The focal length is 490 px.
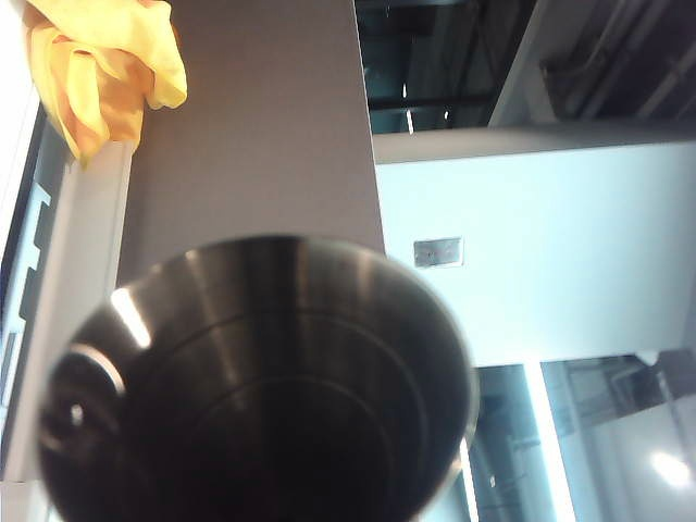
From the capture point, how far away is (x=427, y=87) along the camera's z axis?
14.654 ft

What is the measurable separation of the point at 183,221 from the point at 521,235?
1.753 metres

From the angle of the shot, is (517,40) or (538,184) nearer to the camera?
(538,184)

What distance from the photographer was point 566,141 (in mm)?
2009

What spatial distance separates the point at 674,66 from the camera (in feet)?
8.272

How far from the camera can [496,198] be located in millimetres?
2007

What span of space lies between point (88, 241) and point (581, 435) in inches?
144.28

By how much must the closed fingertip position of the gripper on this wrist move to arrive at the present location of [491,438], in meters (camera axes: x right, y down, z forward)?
(1.232, 1.568, 4.349)

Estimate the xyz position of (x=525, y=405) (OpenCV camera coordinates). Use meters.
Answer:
(1.466, 1.246, 4.246)

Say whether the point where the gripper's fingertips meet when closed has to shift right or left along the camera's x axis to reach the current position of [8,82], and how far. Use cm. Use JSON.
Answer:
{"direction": "left", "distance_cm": 30.5}

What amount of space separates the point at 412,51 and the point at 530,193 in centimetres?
277.5

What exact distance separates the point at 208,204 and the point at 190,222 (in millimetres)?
29

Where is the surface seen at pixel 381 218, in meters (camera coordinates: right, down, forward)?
(0.031, -0.048, 0.576)

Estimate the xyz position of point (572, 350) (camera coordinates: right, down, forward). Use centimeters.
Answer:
(103.5, 43.3, 235.7)

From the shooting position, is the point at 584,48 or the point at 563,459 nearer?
the point at 584,48

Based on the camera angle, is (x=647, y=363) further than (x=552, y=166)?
Yes

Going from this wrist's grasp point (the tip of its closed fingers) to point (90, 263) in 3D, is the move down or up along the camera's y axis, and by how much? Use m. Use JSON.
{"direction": "up", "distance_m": 0.033}

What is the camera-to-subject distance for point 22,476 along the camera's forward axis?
0.424 metres

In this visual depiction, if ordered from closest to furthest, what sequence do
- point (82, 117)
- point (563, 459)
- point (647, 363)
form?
1. point (82, 117)
2. point (647, 363)
3. point (563, 459)

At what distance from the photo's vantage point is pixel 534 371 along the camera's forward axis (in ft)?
11.878

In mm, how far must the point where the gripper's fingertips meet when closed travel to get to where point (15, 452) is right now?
446

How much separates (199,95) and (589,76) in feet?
10.116

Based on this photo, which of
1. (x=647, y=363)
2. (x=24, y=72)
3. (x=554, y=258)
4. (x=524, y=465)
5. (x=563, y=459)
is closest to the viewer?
(x=24, y=72)

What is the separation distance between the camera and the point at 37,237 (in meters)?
0.479

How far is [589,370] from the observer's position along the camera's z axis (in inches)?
131.17

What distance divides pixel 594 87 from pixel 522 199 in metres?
1.549

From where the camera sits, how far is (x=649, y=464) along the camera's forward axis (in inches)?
112.23
